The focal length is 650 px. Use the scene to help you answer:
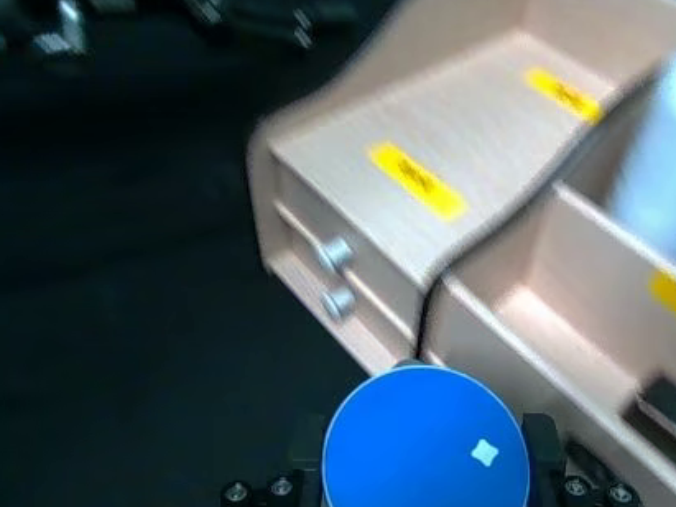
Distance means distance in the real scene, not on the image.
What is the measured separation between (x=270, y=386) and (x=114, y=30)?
341mm

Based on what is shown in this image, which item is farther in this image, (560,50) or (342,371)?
(560,50)

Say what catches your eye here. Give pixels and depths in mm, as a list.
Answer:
- watermelon frost (425,465): 149 mm

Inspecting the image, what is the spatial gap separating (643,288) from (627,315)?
0.67 inches

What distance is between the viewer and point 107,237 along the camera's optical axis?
0.368 m

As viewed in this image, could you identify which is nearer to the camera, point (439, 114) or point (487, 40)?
point (439, 114)

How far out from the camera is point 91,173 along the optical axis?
0.403 metres

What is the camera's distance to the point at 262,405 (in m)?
0.300

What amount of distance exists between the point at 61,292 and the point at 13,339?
0.105 ft

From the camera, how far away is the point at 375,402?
157 millimetres

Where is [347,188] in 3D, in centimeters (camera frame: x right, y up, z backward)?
(0.5, 2.8, -27.4)

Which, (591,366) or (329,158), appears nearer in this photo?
(591,366)

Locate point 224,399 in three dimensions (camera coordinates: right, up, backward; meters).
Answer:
(-0.051, -0.066, -0.303)

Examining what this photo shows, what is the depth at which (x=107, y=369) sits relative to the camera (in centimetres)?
31.4

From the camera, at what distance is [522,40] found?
1.154 ft

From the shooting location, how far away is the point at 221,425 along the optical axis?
11.58 inches

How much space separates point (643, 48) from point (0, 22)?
29.8 centimetres

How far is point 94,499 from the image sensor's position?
0.275 metres
